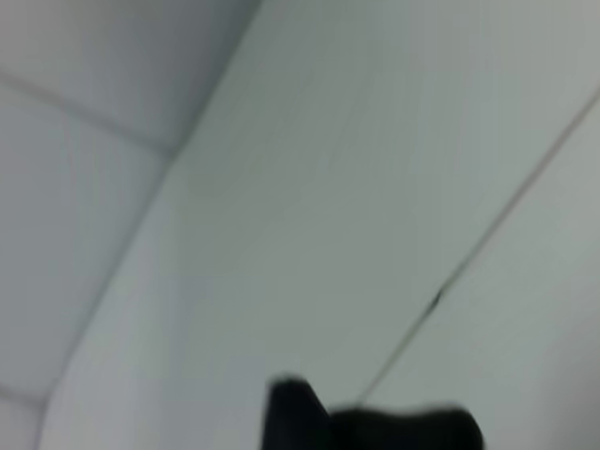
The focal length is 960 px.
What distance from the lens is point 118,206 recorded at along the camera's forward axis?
1087 millimetres

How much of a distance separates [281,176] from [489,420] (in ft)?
1.206

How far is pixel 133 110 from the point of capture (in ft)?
3.358

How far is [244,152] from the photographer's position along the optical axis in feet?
2.656

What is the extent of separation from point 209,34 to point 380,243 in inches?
21.44

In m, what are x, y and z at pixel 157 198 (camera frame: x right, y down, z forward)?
(-0.159, -0.029, 1.073)

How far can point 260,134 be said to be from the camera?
0.786m

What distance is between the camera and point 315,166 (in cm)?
63.3

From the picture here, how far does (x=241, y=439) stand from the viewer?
0.570m

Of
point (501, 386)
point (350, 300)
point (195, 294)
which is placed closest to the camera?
point (501, 386)

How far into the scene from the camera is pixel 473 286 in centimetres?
39.5

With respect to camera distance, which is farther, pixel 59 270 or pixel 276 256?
pixel 59 270

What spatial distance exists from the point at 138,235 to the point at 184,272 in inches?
10.67

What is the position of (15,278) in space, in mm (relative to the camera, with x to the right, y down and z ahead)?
(-334, 63, 1127)

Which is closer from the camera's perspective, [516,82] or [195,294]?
[516,82]

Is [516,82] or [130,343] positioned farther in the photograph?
[130,343]

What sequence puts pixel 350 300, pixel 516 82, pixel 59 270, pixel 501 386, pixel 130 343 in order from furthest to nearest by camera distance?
pixel 59 270, pixel 130 343, pixel 350 300, pixel 516 82, pixel 501 386

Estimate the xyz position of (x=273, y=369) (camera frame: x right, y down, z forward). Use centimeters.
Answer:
(-1.5, 8.5, 56.6)

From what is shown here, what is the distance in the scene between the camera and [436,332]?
0.408m

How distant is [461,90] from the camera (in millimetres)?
476

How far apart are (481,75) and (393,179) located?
0.251 ft

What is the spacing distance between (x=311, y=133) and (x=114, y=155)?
17.27 inches
